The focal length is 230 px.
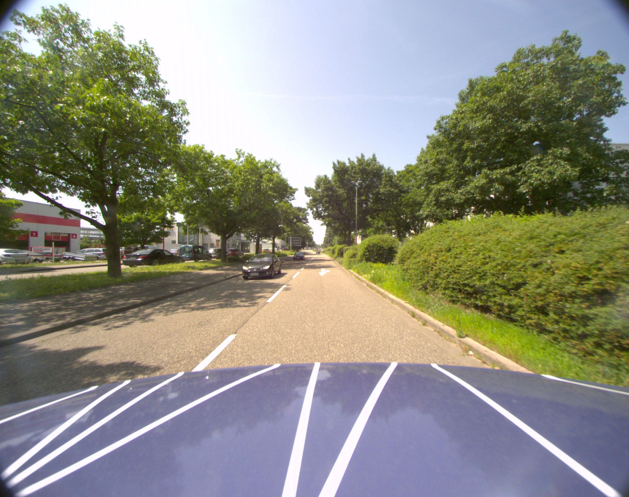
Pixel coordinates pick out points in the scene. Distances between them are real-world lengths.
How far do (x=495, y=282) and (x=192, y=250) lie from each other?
23.6m

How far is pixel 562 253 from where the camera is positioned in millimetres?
3208

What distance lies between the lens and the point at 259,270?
39.7 ft

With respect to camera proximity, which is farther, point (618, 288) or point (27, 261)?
point (27, 261)

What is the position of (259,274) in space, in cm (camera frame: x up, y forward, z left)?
(-139, 1210, 290)

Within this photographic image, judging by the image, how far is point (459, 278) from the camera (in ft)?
15.0

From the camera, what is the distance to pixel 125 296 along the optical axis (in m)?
7.90

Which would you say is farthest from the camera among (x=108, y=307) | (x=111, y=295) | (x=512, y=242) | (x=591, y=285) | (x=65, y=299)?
(x=111, y=295)

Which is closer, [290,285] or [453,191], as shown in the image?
[290,285]

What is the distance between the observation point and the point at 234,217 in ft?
63.3

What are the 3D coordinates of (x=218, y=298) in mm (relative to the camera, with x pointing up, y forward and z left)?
(-1806, 8311, 3472)

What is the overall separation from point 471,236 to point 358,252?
11.3 metres

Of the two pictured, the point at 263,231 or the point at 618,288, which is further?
the point at 263,231

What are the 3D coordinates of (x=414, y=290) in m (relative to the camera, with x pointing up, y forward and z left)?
(-1.19, 6.46, -2.86)

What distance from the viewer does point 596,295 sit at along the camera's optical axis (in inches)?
93.0

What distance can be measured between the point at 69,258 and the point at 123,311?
24013 mm

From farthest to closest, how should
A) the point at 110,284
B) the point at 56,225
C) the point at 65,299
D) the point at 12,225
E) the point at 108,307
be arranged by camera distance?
the point at 56,225 > the point at 12,225 > the point at 110,284 > the point at 65,299 > the point at 108,307

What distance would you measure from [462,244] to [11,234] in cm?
2533

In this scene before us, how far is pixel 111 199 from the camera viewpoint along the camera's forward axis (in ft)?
35.1

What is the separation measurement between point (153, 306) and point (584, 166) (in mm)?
24077

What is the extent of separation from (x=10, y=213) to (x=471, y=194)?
31.7 metres

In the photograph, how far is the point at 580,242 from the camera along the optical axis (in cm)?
312

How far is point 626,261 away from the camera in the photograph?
7.71ft
